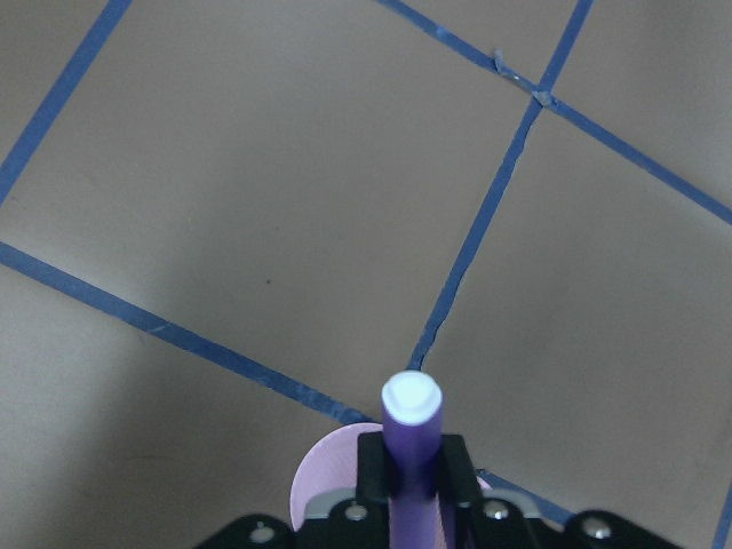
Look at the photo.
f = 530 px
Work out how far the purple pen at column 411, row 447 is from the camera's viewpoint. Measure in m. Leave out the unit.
0.135
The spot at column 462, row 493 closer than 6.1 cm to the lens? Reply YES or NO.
NO
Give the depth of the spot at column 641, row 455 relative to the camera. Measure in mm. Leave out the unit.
347
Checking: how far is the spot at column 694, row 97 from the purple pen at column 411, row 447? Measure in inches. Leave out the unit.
14.8
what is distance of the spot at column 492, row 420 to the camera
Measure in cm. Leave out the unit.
32.6
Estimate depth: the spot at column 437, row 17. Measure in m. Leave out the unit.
0.341
